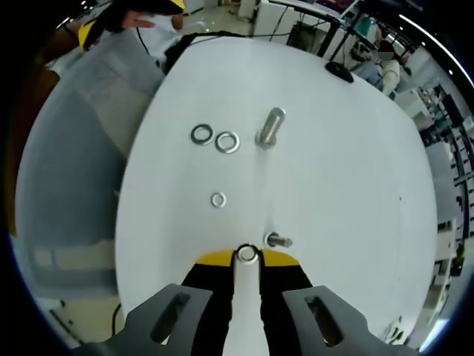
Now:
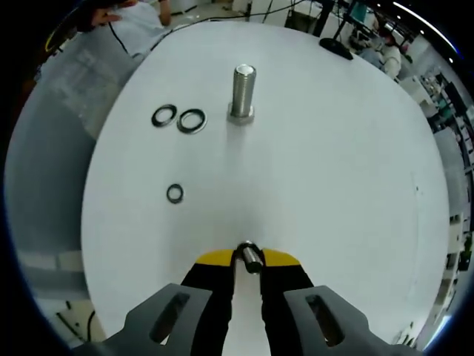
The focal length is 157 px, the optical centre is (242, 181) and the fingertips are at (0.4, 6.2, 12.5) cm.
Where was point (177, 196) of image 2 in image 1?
[220, 202]
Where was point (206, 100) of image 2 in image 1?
[236, 123]
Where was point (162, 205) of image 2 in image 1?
[206, 209]
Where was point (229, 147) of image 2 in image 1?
[258, 166]
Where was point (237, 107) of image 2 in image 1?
[264, 135]
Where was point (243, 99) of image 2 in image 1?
[271, 131]
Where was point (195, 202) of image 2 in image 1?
[232, 207]
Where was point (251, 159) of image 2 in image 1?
[273, 175]
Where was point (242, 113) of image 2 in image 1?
[268, 140]
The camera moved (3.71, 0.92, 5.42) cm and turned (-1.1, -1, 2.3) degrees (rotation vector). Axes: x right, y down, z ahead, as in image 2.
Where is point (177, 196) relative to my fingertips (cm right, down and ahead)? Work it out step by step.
In image 1: (220, 202)
Lens distortion: small
With the camera's turn undone = (220, 202) rotated by (1.1, 1, -2.3) degrees = (224, 200)
Parallax in x = 224 - 177 = 47 px
Pixels from centre = 224 - 242 = -18 px
Depth = (focal length * move right - pixels from centre * move ahead) / parallax = (157 * 3.71 - (-18) * 5.42) / 47 = (582.47 - (-97.56)) / 47 = 680.03 / 47 = 14.5 cm
Right of the camera: about -6.4 cm
Down from the camera: about 1.5 cm
From the fingertips = (right, down, depth) - fingertips = (-6.4, 1.5, 14.5) - (0.4, 6.2, 12.5) = (-6.8, -4.7, 2.0) cm
Is that point where the fingertips would close? no
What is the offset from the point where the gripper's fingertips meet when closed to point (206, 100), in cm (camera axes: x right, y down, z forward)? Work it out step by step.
In image 1: (236, 123)
Lens distortion: too large to triangulate
Estimated depth: about 17.3 cm
Right of the camera: about -4.5 cm
Down from the camera: about -10.0 cm
From the fingertips = (right, down, depth) - fingertips = (-4.5, -10.0, 17.3) - (0.4, 6.2, 12.5) = (-4.9, -16.2, 4.8) cm
Is that point where the fingertips would close? no
